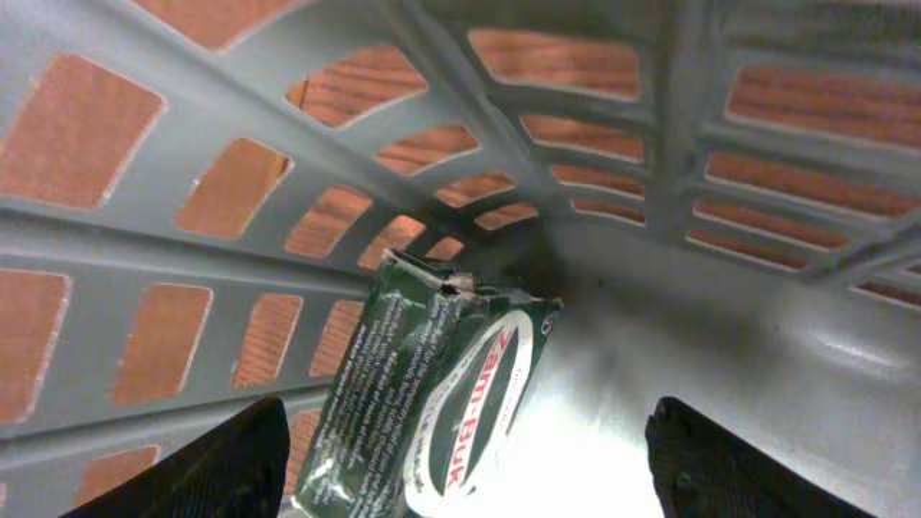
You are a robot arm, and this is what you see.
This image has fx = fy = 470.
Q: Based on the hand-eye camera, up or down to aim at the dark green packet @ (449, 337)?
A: up
